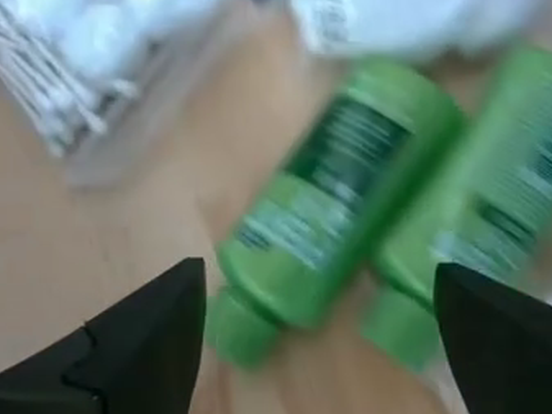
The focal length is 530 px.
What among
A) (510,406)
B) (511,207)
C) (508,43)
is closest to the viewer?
(510,406)

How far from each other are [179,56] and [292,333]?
99 millimetres

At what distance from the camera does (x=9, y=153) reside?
0.193 m

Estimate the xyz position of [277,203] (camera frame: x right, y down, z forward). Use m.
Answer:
(0.000, -0.001, 0.148)

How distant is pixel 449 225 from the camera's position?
14.0cm

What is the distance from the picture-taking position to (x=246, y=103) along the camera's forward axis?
18.4 centimetres

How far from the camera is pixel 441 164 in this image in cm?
14.9

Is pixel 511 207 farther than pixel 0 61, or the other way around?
pixel 0 61

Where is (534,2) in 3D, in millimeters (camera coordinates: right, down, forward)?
(83, -66, 167)

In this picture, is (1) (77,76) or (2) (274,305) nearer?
(2) (274,305)

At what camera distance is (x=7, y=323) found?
0.584ft

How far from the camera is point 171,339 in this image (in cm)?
8.2

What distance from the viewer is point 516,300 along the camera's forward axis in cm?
8.6

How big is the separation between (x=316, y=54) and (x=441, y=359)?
10.7 centimetres

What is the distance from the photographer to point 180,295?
8.7cm

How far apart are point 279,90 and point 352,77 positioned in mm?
35

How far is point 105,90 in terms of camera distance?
0.586ft

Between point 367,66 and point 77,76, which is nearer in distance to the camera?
point 367,66

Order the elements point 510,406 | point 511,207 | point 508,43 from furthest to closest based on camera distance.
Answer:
point 508,43, point 511,207, point 510,406

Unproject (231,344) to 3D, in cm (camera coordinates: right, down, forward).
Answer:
(-1.2, 3.7, 14.6)

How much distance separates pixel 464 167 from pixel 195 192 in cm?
8.6

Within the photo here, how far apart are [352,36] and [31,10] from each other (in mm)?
110
